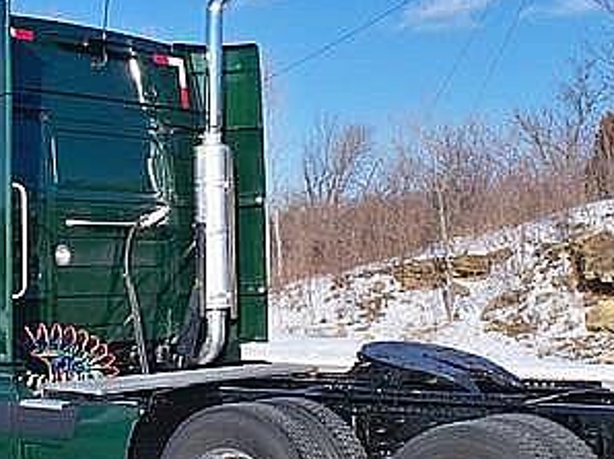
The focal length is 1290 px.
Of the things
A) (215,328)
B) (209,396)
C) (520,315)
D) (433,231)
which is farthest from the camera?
(433,231)

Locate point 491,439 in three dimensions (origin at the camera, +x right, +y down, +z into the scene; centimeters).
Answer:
(79, 90, 553)

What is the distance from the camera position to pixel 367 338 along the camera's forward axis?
29.1 metres

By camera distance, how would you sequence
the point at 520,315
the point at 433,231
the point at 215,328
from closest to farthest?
the point at 215,328
the point at 520,315
the point at 433,231

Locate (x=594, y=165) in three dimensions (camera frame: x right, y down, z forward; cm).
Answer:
(638, -141, 2904)

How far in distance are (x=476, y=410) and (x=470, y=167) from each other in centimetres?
2683

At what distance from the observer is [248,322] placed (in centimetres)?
897

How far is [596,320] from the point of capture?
24.8 m

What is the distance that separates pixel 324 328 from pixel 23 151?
75.4 ft

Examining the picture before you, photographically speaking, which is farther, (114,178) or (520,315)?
(520,315)

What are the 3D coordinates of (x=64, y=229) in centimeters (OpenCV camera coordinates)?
(-152, 0, 804)

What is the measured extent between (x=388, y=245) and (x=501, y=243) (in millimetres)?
4349

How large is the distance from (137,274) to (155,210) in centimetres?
45

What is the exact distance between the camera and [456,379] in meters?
7.14

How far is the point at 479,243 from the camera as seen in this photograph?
99.0ft

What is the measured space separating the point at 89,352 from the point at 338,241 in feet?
86.3

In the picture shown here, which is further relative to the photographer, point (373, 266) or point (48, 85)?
point (373, 266)

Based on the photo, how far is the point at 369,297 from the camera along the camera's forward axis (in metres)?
31.1

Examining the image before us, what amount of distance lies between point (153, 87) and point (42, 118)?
987mm

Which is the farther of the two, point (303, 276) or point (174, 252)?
point (303, 276)

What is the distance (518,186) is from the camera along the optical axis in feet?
99.5

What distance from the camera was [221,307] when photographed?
8.26 meters

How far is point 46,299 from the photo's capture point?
7926 millimetres
